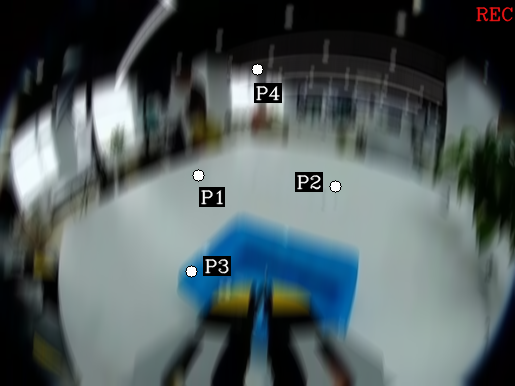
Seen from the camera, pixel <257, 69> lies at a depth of 157.2 inches.
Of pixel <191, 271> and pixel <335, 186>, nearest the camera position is pixel <191, 271>.
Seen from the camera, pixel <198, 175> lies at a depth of 21.4 inches.
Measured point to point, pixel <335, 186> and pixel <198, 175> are 17.1 inches apart.
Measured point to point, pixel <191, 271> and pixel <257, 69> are 225.4 inches apart.
